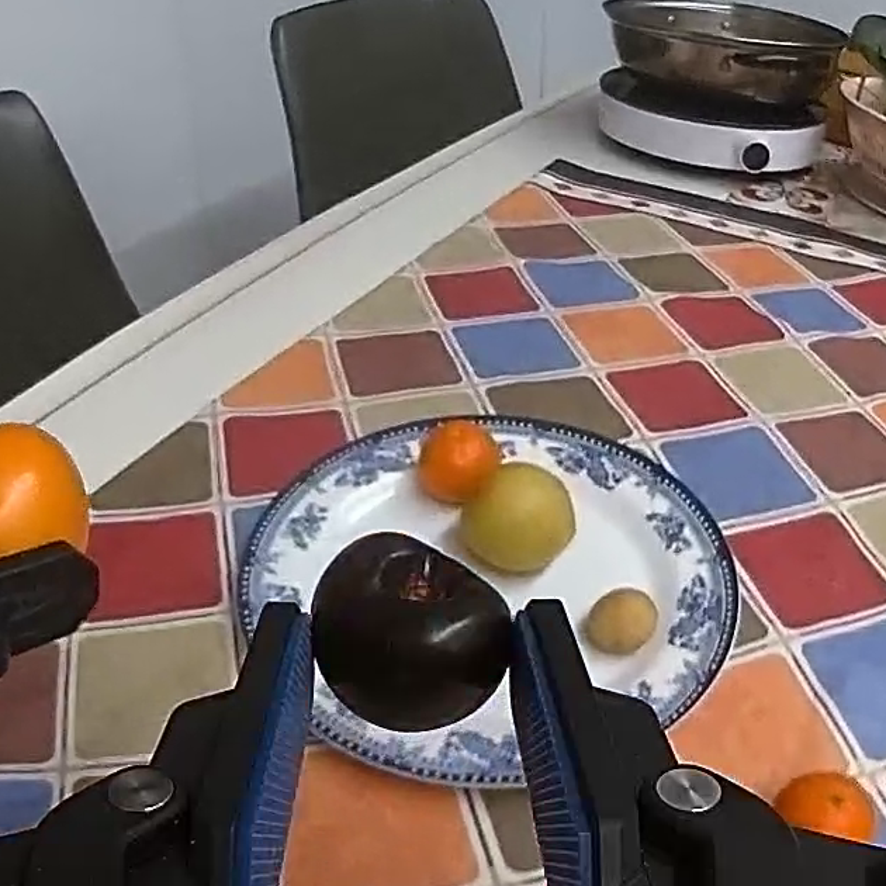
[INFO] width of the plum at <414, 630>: 1.1 in
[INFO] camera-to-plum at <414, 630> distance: 4.3 in
